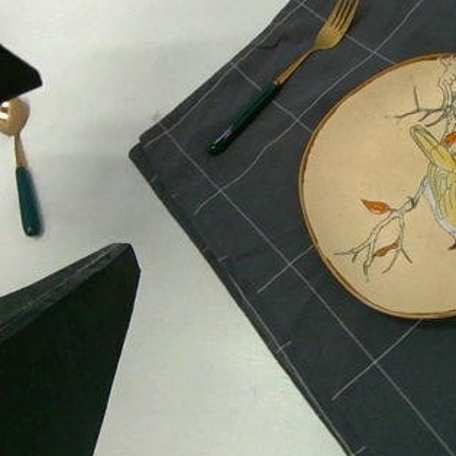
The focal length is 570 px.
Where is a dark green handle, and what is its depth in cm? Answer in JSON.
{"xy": [271, 90], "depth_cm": 50.3}
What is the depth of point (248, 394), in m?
0.408
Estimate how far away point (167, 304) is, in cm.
46.1
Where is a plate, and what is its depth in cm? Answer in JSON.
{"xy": [448, 155], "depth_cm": 41.9}
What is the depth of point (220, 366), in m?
0.424
